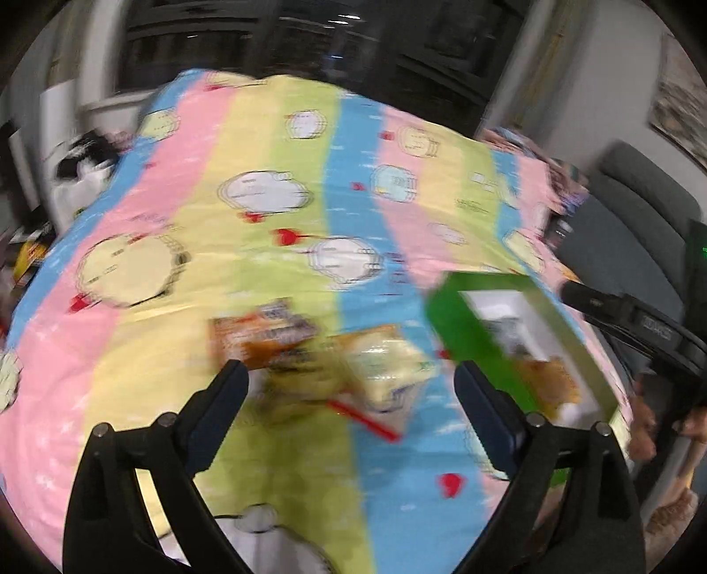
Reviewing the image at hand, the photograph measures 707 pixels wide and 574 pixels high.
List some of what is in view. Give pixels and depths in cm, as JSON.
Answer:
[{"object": "loose snack packets", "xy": [380, 371], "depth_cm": 22.2}]

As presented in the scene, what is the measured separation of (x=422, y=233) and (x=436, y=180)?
0.688 feet

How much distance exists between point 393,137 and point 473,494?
67.6 cm

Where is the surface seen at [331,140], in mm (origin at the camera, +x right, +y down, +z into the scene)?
(-50, -323, 525)

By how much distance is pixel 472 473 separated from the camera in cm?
19.1

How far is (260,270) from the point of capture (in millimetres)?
310

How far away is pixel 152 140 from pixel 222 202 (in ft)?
0.798

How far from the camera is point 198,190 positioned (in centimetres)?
39.1

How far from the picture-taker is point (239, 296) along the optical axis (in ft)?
0.898

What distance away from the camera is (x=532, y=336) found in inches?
14.45

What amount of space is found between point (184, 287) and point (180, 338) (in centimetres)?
6.8

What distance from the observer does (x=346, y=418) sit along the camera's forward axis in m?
0.214

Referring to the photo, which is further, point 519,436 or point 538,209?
point 538,209

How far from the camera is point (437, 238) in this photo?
50.6 cm

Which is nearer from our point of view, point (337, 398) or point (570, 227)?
point (337, 398)

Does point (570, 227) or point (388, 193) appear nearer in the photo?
point (388, 193)

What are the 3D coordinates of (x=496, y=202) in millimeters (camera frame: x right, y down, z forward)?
(386, -237, 636)

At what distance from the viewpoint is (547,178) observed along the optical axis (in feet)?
2.157
